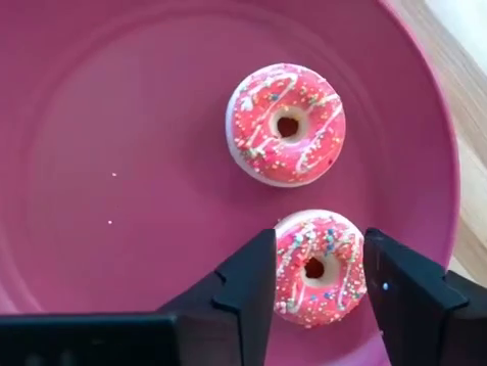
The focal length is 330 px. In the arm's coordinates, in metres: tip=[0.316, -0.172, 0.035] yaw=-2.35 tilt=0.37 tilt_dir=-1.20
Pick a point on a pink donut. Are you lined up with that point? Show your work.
Pink donut: at (314, 268)
Going straight down, the gripper lands at: (305, 229)
Gap right in the picture ≈ 0.006 m
Gap up in the picture ≈ -0.018 m
Picture right, in the arm's axes = (cos(yaw), sin(yaw)) = (cos(-2.35), sin(-2.35)) = (-0.703, -0.711)
Picture up, in the arm's axes = (-sin(yaw), cos(yaw)) = (0.711, -0.703)
Move = gap right × picture right + gap up × picture up = 0.006 × (-0.703, -0.711) + (-0.018) × (0.711, -0.703) = (-0.017, 0.008) m
Target = tip + move = (0.316, -0.172) + (-0.017, 0.008) = (0.299, -0.164) m
Length of the move = √((-0.017)² + 0.008²) = 0.019 m
Lined up (within 0.02 m)? 0.019 < 0.02, so yes
